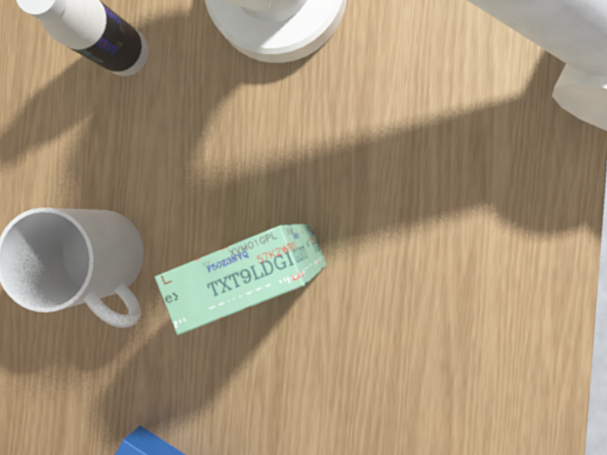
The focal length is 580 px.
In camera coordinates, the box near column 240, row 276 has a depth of 34.9 centimeters.
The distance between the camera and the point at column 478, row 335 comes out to 48.9 centimeters.
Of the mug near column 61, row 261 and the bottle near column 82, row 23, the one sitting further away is the mug.
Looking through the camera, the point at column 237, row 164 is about 51.3 centimeters away.
